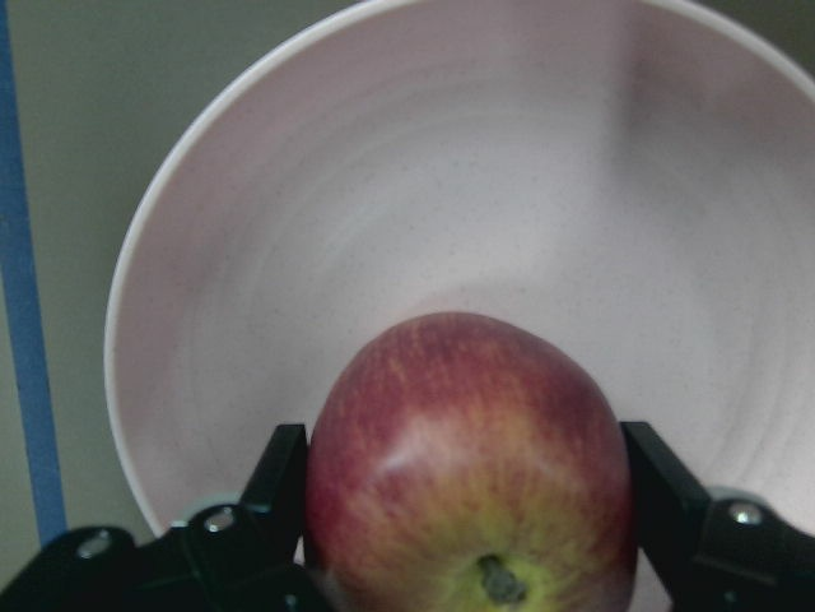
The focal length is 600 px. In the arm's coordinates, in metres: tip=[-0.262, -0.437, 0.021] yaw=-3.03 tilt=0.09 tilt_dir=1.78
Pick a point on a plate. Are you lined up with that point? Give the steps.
Plate: at (383, 191)
Spot straight below the gripper: (460, 448)
Gap right in the image ≈ -0.019 m
Gap up in the image ≈ 0.067 m
Image right, in the arm's axes = (cos(yaw), sin(yaw)) = (cos(-3.03), sin(-3.03)) = (-0.994, -0.111)
Image up, in the arm's axes = (-sin(yaw), cos(yaw)) = (0.111, -0.994)
Move = gap right × image right + gap up × image up = -0.019 × (-0.994, -0.111) + 0.067 × (0.111, -0.994) = (0.026, -0.064) m
Target = tip + move = (-0.262, -0.437) + (0.026, -0.064) = (-0.236, -0.501) m
Length of the move = √(0.026² + (-0.064)²) = 0.069 m
Lined up (within 0.02 m)? 0.069 ≥ 0.02, so no
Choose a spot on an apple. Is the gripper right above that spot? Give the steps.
Apple: at (471, 446)
Spot straight below the gripper: (460, 448)
Gap right in the image ≈ -0.001 m
Gap up in the image ≈ 0.029 m
Image right, in the arm's axes = (cos(yaw), sin(yaw)) = (cos(-3.03), sin(-3.03)) = (-0.994, -0.111)
Image up, in the arm's axes = (-sin(yaw), cos(yaw)) = (0.111, -0.994)
Move = gap right × image right + gap up × image up = -0.001 × (-0.994, -0.111) + 0.029 × (0.111, -0.994) = (0.004, -0.029) m
Target = tip + move = (-0.262, -0.437) + (0.004, -0.029) = (-0.258, -0.466) m
Length of the move = √(0.004² + (-0.029)²) = 0.029 m
Lined up (within 0.02 m)? 0.029 ≥ 0.02, so no
